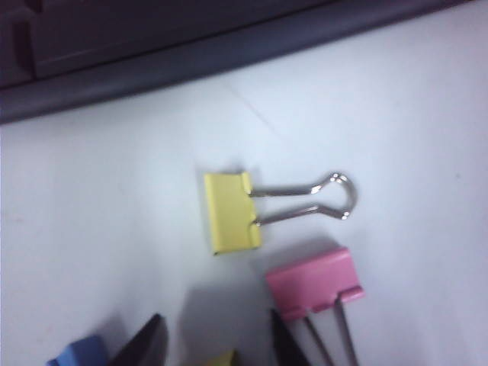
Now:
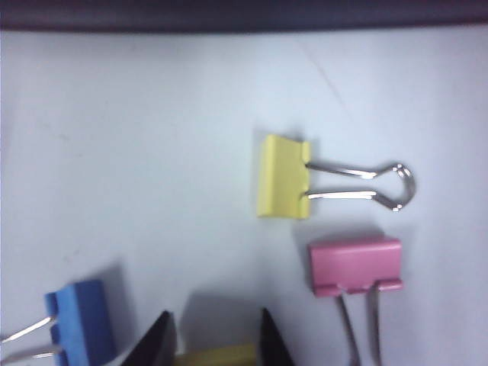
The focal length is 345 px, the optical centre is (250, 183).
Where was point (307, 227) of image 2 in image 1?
[263, 254]
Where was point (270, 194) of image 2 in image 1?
[217, 231]
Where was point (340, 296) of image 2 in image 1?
[306, 317]
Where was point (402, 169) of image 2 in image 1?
[340, 177]
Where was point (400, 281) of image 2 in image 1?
[361, 289]
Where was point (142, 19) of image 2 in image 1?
[77, 95]
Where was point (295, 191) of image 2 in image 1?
[243, 222]
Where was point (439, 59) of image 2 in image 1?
[353, 67]
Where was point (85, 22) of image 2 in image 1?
[28, 109]
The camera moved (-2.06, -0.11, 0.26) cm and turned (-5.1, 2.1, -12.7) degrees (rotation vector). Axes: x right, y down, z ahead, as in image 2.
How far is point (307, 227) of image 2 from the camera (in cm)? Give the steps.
Match in image 1: (263, 254)
Lens distortion: small
Corrected for the turn = (263, 254) rotated by (5.1, -2.1, 12.7) degrees = (238, 222)
Parallax in x = 238 - 307 = -69 px
Pixels from centre = 238 - 250 = -12 px
Depth = (focal length * move right - pixels from centre * move ahead) / parallax = (345 * (-2.06) - (-12) * 0.26) / (-69) = (-710.7 - (-3.12)) / (-69) = -707.58 / (-69) = 10.3 cm
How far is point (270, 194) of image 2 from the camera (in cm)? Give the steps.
Match in image 1: (217, 231)
Lens distortion: small
Corrected for the turn = (217, 231) rotated by (5.1, -2.1, 12.7) degrees = (198, 191)
Parallax in x = 198 - 270 = -72 px
Pixels from centre = 198 - 250 = -52 px
Depth = (focal length * move right - pixels from centre * move ahead) / parallax = (345 * (-2.06) - (-52) * 0.26) / (-72) = (-710.7 - (-13.52)) / (-72) = -697.18 / (-72) = 9.7 cm
